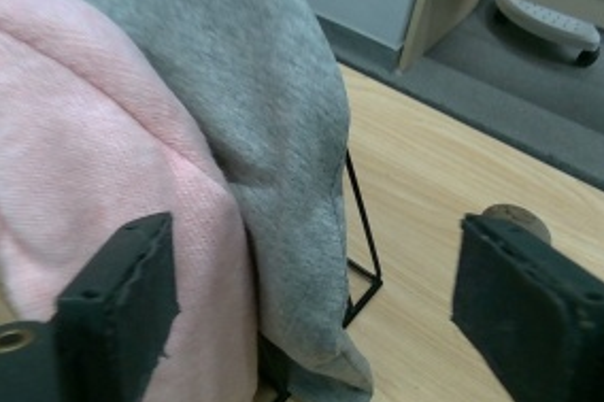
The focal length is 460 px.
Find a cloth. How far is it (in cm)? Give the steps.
Position in the image: (49, 120)
Endpoints: (4, 283), (178, 102)
Size in pixels = √((178 − 4)² + (283 − 102)²) = 251 px
Physical size ≈ 6.6 cm
Distance from the camera = focal length × physical size ÷ size in pixels = 460 × 6.6 ÷ 251 = 12.1 cm
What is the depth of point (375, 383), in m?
0.253
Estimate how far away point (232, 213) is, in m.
0.141
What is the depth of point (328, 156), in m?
0.140
